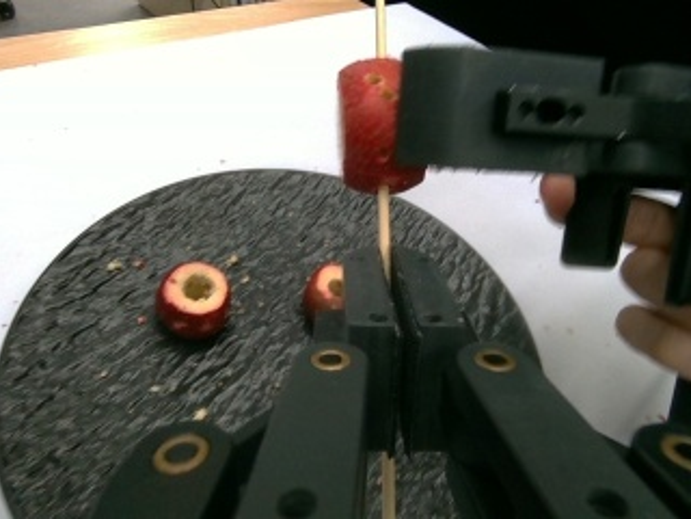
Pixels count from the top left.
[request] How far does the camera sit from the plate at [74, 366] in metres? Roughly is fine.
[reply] The depth is 0.17 m.
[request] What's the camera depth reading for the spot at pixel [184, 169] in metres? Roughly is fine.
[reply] The camera is 0.28 m from the spot at pixel [184, 169].
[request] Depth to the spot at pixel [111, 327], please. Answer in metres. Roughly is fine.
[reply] I'd say 0.18 m.
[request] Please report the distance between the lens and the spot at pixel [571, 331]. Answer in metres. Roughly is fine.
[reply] 0.25 m from the camera.
